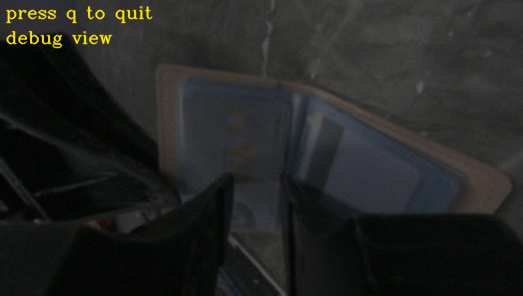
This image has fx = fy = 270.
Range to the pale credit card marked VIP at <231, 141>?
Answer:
I'd say 14.1 cm.
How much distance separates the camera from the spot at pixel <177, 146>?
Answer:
I'd estimate 14.3 cm.
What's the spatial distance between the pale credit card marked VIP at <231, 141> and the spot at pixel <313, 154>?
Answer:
Roughly 4.3 cm.
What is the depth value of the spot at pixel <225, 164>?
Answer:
Around 14.7 cm.
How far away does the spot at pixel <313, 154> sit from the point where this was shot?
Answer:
Approximately 13.5 cm.
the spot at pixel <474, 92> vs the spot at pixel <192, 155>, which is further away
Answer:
The spot at pixel <192, 155> is further away.
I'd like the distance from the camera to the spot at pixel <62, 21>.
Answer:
Approximately 47.6 cm.
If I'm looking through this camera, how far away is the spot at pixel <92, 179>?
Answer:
14.6 cm.
